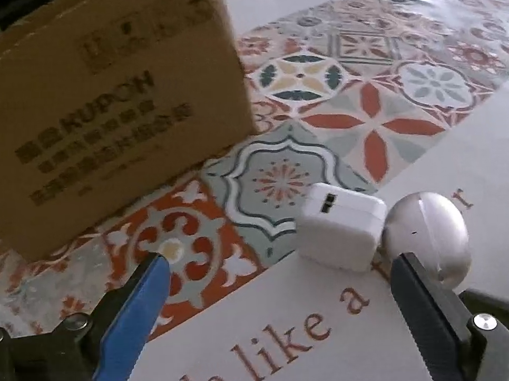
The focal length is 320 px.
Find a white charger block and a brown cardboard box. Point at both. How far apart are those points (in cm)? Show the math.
White charger block: at (337, 224), depth ≈ 15.3 cm
Brown cardboard box: at (109, 91), depth ≈ 17.3 cm
Gap in the image plane ≈ 15.0 cm
Depth gap = 17.3 - 15.3 = 2.0 cm
Distance = sqrt(gap in the image plane^2 + depth gap^2) = sqrt(15.0^2 + 2.0^2) = 15.1 cm
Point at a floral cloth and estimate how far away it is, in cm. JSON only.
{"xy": [358, 82], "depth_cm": 29.5}
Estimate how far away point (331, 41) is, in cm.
35.4
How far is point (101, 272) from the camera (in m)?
0.20
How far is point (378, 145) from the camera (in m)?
0.24
